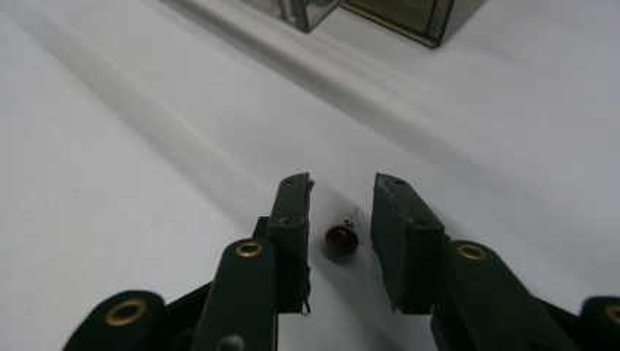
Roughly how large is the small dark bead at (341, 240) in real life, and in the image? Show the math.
Physical size ~ 1.1 cm
Opposite edges: (325, 240), (357, 240)
Size in the image = 357 - 325 = 32 px
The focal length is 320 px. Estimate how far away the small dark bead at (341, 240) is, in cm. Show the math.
Depth = focal length * physical size / size in the image = 320 * 1.1 / 32 = 11.0 cm
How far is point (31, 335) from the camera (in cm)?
10.8
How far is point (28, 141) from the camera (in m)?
0.151
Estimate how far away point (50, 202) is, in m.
0.133
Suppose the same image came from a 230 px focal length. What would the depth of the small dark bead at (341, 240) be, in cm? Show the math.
Depth = focal length * physical size / size in the image = 230 * 1.1 / 32 = 7.9 cm
